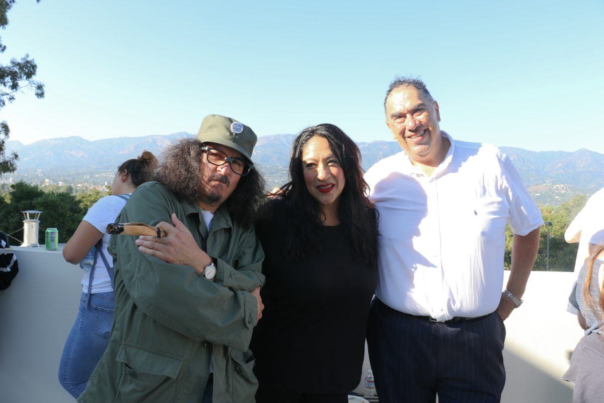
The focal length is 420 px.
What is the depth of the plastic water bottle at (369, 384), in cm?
326.6
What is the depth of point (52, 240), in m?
3.508
